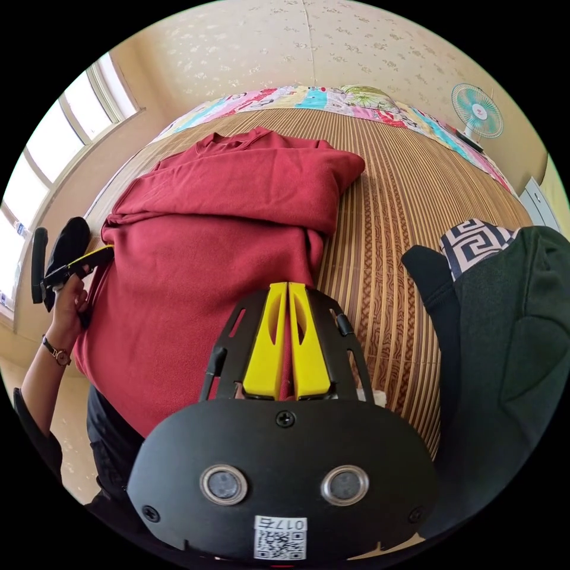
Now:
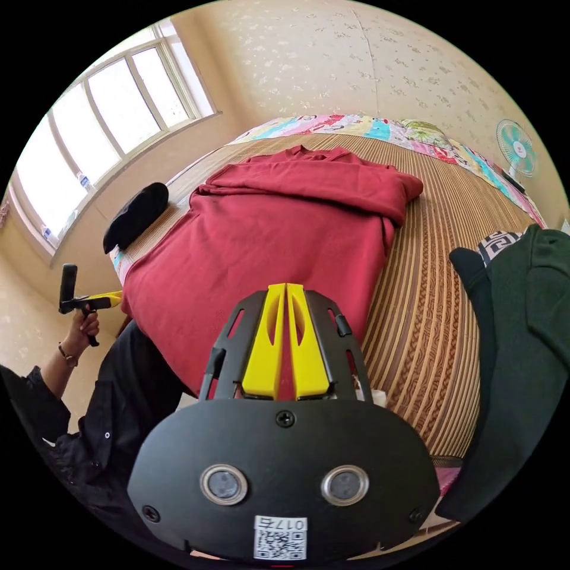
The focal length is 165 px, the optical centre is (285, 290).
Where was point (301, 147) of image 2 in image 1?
[214, 135]
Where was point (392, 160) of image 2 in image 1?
[327, 131]
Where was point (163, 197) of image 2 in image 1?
[84, 230]
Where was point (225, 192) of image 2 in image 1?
[130, 220]
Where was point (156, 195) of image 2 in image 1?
[75, 233]
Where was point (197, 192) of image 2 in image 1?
[107, 224]
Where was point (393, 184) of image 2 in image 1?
[319, 174]
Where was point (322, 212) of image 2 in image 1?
[226, 233]
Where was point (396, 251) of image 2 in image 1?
[327, 267]
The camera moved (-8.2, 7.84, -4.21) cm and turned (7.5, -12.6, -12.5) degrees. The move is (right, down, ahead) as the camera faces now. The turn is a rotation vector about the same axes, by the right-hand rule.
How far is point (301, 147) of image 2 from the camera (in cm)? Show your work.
In image 1: (214, 135)
Lens distortion: too large to triangulate
Depth: about 44.4 cm
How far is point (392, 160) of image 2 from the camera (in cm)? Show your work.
In image 1: (327, 131)
Lens distortion: too large to triangulate
Depth: about 37.5 cm
